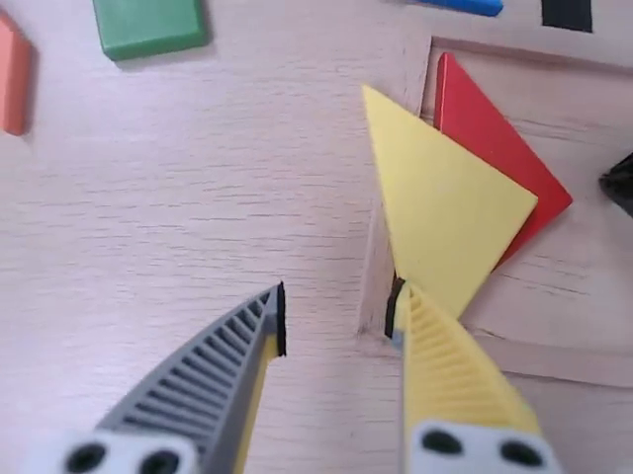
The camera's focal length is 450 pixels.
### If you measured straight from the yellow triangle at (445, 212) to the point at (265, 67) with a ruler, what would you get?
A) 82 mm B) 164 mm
A

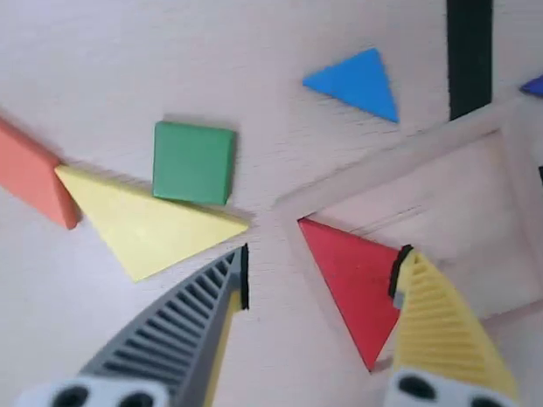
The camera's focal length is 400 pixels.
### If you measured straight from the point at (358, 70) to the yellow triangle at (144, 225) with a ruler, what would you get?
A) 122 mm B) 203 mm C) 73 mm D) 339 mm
A

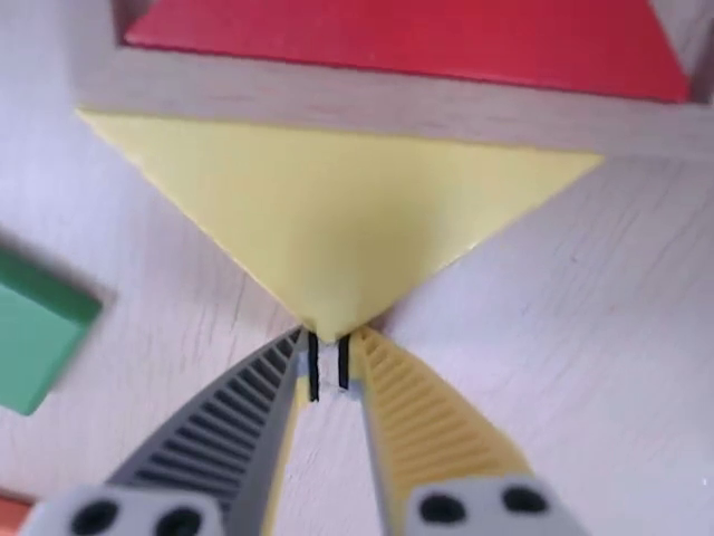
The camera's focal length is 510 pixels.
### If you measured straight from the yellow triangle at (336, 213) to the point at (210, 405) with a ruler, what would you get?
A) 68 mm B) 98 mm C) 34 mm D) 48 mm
D

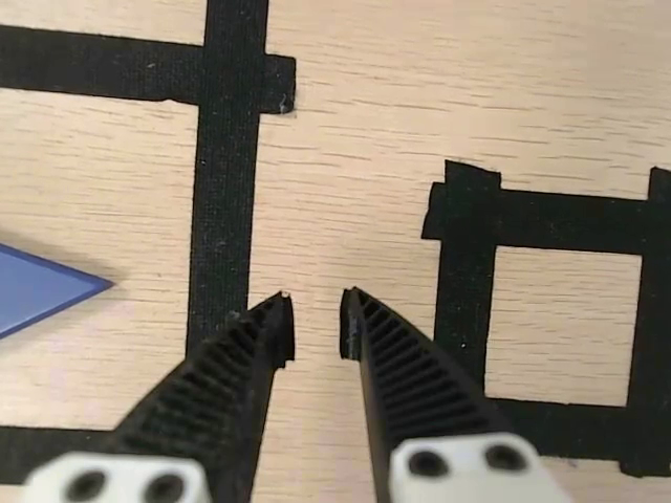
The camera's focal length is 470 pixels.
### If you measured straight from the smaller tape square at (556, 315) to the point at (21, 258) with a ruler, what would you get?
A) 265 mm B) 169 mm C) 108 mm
B

